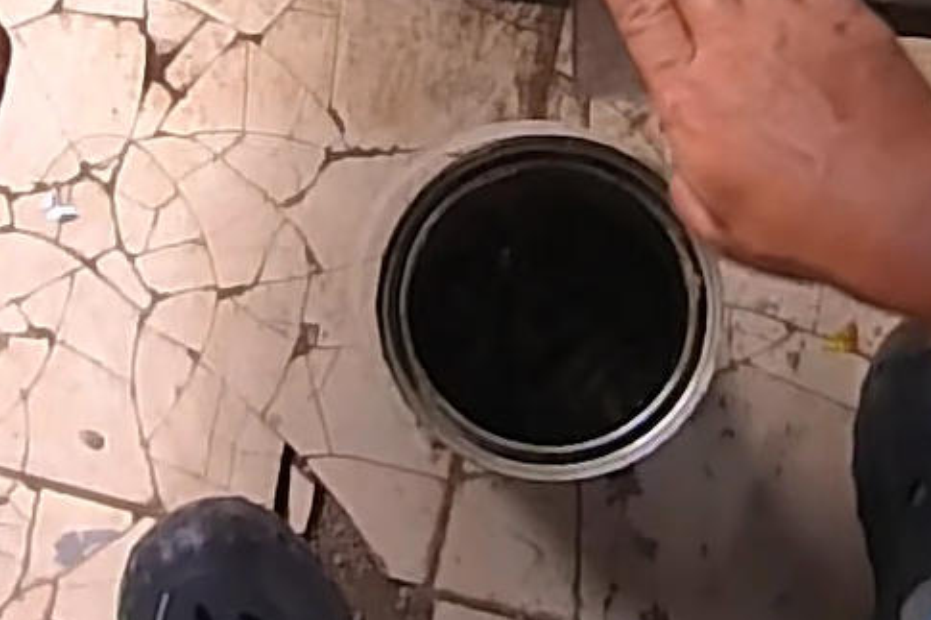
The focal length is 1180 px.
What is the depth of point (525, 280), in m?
0.529
